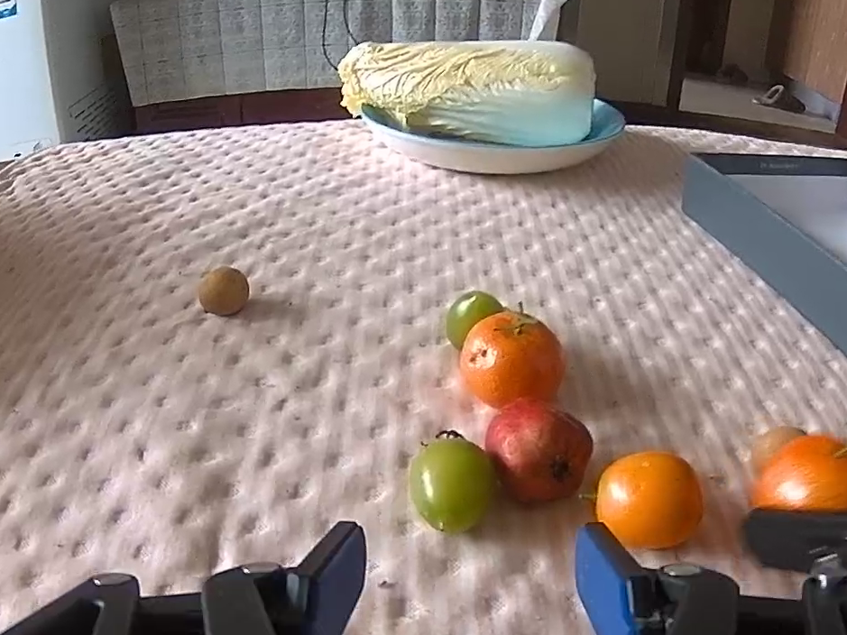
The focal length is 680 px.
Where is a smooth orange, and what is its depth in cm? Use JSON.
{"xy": [649, 497], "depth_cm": 19.7}
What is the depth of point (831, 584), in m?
0.093
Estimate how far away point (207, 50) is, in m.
1.562
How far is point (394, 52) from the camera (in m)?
0.467
